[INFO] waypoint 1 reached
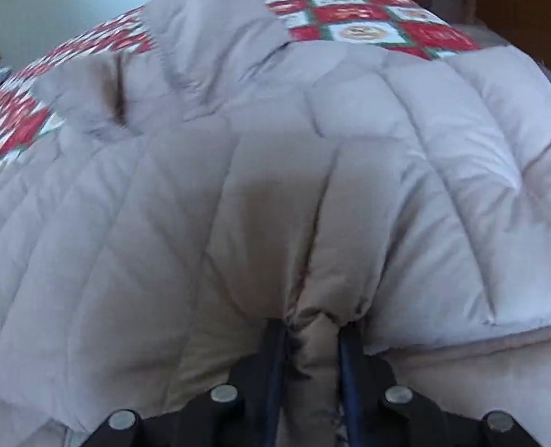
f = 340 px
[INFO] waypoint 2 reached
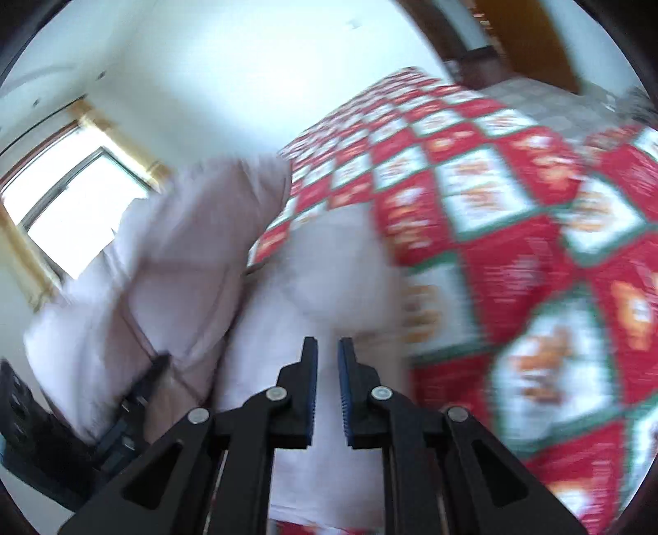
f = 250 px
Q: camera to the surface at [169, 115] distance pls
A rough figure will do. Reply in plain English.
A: The distance from the camera to the surface at [169, 115] is 1705 mm.
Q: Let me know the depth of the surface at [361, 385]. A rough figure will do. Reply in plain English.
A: Relative to the camera, the surface at [361, 385] sits at a depth of 80 mm.
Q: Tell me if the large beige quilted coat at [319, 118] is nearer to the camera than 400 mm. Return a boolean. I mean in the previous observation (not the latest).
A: true
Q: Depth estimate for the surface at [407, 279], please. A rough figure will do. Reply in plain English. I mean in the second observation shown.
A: In camera coordinates, the surface at [407, 279] has a depth of 214 mm.
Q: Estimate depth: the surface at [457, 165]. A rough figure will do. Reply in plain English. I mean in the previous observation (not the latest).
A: The distance from the camera to the surface at [457, 165] comes out to 129 mm.
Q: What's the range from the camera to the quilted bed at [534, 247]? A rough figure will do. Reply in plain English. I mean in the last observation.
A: The distance between the lens and the quilted bed at [534, 247] is 138 mm.
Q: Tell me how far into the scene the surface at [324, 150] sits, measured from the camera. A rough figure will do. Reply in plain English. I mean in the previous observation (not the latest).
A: From where the picture was taken, the surface at [324, 150] is about 141 mm away.
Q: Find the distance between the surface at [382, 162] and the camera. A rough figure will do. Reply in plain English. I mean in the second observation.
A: The surface at [382, 162] sits 374 mm from the camera.
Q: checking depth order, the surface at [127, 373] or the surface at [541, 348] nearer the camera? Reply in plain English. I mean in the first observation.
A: Between the surface at [127, 373] and the surface at [541, 348], the lens is nearest to the surface at [541, 348].
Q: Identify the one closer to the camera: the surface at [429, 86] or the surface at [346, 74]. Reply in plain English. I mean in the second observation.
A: Checking the surface at [429, 86] against the surface at [346, 74], the one with less depth is the surface at [429, 86].
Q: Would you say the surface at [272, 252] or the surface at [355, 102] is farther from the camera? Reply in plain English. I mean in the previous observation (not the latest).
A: Between the surface at [272, 252] and the surface at [355, 102], the object deeper in the scene is the surface at [355, 102].
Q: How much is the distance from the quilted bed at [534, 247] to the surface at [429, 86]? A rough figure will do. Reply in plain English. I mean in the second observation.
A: The segment joining the quilted bed at [534, 247] and the surface at [429, 86] has a length of 594 mm.
